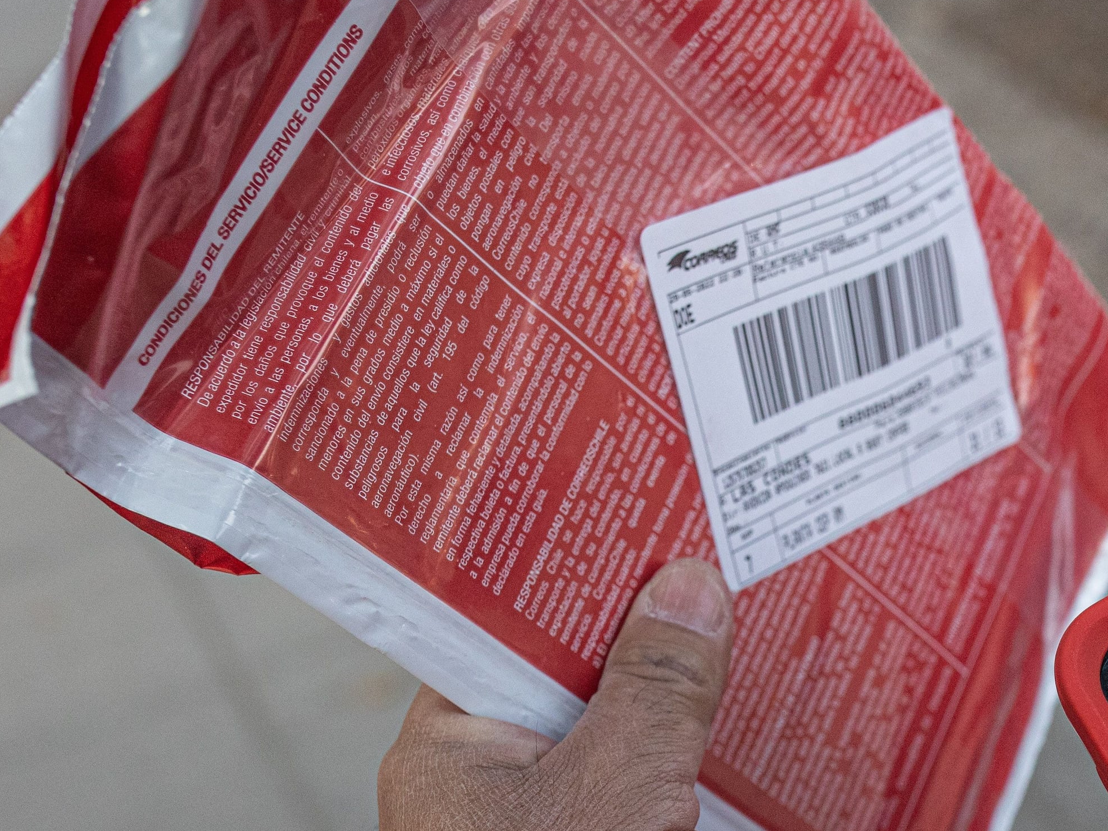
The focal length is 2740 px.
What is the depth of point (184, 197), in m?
0.514
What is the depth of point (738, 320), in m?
0.579
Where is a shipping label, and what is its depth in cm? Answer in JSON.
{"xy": [831, 347], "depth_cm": 59.4}
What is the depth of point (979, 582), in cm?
62.8
